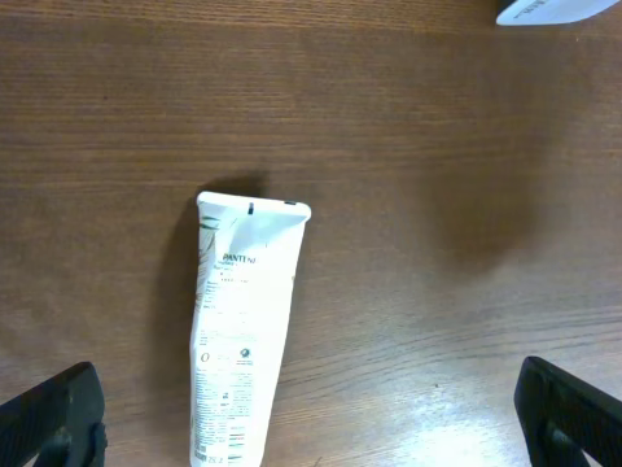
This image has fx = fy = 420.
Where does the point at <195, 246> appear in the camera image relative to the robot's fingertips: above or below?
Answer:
above
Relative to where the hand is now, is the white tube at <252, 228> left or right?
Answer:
left
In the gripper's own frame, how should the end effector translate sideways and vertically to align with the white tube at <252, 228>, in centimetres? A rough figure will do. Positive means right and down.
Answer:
(-4, 4)
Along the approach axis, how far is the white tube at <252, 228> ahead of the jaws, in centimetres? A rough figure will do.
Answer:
17
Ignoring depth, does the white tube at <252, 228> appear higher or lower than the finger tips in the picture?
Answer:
higher
